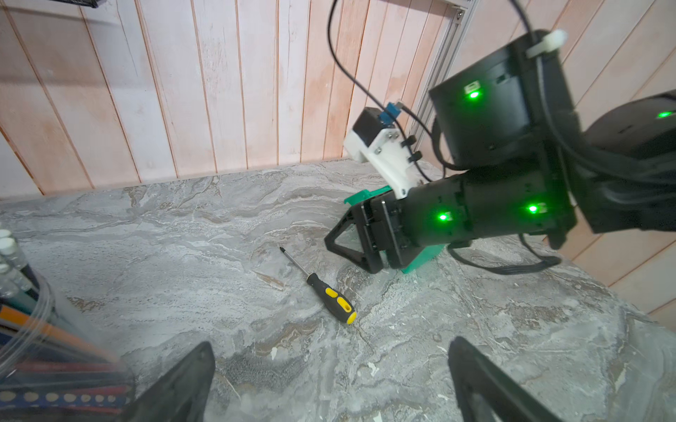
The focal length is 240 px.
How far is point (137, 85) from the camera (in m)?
0.380
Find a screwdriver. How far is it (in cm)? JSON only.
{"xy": [339, 305], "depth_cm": 30.4}
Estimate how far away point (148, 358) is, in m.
0.246
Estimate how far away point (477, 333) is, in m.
0.341
